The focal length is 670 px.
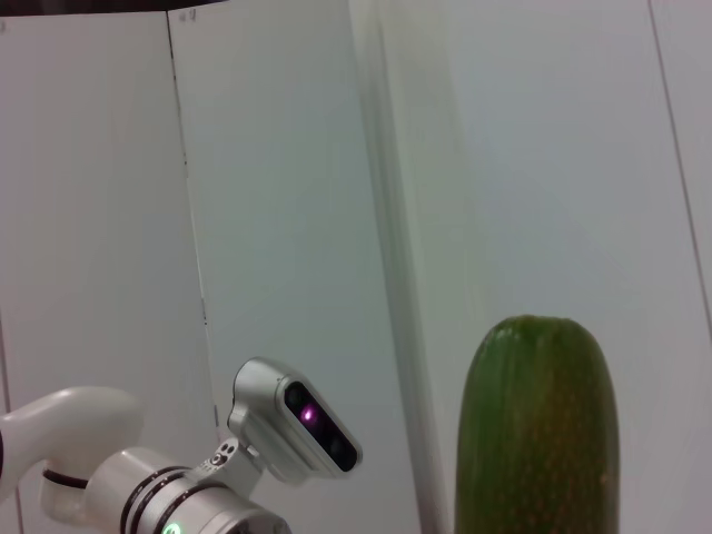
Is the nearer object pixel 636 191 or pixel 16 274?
pixel 636 191

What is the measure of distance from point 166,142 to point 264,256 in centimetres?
26.7

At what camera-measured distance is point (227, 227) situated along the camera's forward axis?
121.3cm

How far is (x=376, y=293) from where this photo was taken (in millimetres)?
1206

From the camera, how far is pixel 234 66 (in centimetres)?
120.8

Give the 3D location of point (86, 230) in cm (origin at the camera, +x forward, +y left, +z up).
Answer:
(119.8, 49.0, 6.9)

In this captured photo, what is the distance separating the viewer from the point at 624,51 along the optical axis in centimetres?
53.6

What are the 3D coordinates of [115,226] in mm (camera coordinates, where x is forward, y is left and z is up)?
(1203, 441, 77)

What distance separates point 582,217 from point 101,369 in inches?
35.52

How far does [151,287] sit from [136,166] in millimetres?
218

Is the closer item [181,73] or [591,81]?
[591,81]

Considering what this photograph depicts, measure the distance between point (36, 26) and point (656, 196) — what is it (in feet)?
3.62

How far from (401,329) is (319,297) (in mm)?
157

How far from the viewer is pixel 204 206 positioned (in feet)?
3.98

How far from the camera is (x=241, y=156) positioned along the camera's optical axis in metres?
1.21

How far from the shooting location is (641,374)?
0.57 m

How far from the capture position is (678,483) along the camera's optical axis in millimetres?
548

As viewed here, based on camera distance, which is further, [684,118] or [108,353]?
[108,353]

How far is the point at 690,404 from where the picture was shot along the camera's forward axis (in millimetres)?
522

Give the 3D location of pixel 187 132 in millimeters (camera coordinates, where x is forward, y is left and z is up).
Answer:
(1210, 315, 245)

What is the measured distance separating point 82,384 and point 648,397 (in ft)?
3.15
